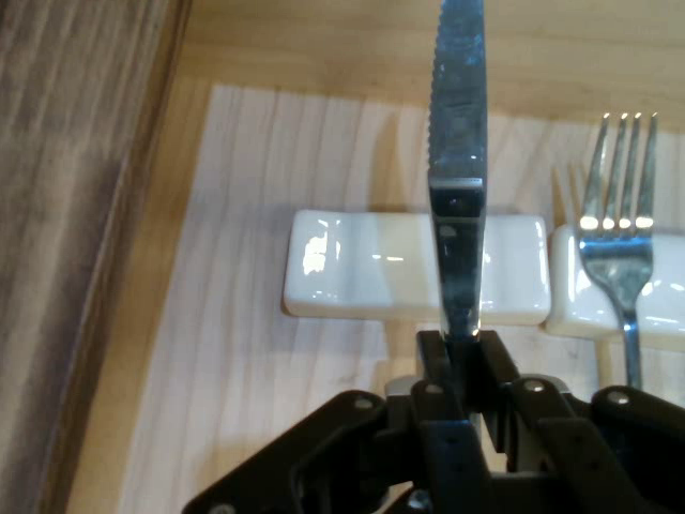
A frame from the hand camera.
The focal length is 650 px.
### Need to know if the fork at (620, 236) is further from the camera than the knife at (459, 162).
Yes

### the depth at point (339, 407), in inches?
5.3

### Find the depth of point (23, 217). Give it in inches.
7.0

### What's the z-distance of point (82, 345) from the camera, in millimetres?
169

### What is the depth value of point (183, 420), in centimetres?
26.8

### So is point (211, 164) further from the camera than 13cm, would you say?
Yes

